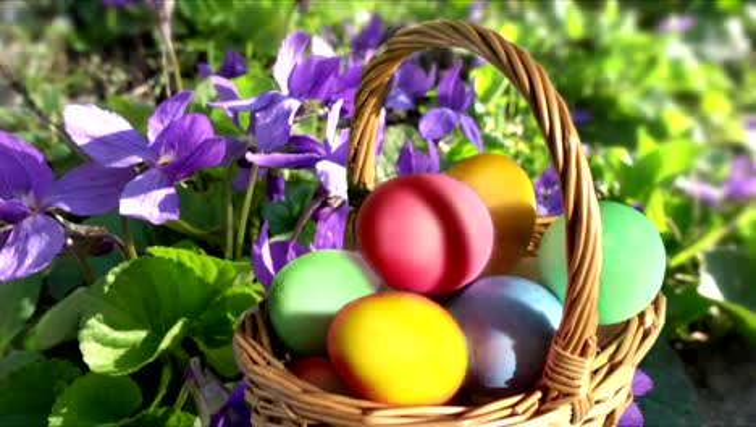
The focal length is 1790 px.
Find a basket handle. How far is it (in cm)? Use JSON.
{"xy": [564, 162], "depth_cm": 41.7}
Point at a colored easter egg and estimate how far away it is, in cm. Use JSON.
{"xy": [398, 350], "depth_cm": 43.3}
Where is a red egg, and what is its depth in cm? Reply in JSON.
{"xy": [425, 233], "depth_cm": 45.1}
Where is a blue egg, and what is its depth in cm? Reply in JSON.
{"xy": [506, 332], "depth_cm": 44.8}
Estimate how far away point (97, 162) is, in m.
0.508
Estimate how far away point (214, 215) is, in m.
0.594
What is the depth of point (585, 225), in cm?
41.4
